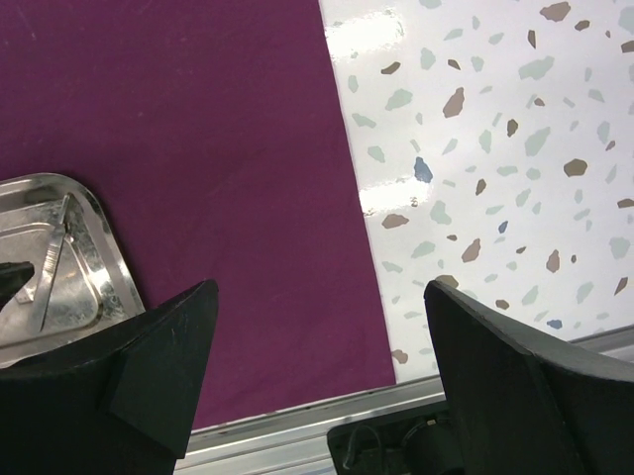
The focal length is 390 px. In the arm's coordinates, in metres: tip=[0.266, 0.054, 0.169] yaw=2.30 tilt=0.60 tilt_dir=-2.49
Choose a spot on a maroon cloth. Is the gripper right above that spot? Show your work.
Maroon cloth: at (192, 111)
Spot straight below the gripper: (313, 210)
Offset right in the image ≈ -0.084 m
Offset up in the image ≈ 0.072 m
Image right, in the arm's axes = (cos(yaw), sin(yaw)) = (cos(2.30), sin(2.30)) = (-0.666, 0.746)
Image up, in the arm's axes = (-sin(yaw), cos(yaw)) = (-0.746, -0.666)
Move = offset right * image right + offset up * image up = -0.084 * (-0.666, 0.746) + 0.072 * (-0.746, -0.666) = (0.002, -0.111) m
New position = tip + move = (0.266, 0.054) + (0.002, -0.111) = (0.268, -0.057) m
Distance to move = sqrt(0.002^2 + (-0.111)^2) = 0.111 m
Lined up (within 0.02 m)? 0.111 >= 0.02, so no
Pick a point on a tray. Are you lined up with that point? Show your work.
Tray: at (93, 291)
Spot straight below the gripper: (313, 210)
Offset right in the image ≈ -0.177 m
Offset up in the image ≈ -0.063 m
Image right, in the arm's axes = (cos(yaw), sin(yaw)) = (cos(2.30), sin(2.30)) = (-0.666, 0.746)
Image up, in the arm's axes = (-sin(yaw), cos(yaw)) = (-0.746, -0.666)
Move = offset right * image right + offset up * image up = -0.177 * (-0.666, 0.746) + (-0.063) * (-0.746, -0.666) = (0.165, -0.090) m
New position = tip + move = (0.266, 0.054) + (0.165, -0.090) = (0.431, -0.036) m
Distance to move = sqrt(0.165^2 + (-0.090)^2) = 0.188 m
Lined up (within 0.02 m)? 0.188 >= 0.02, so no
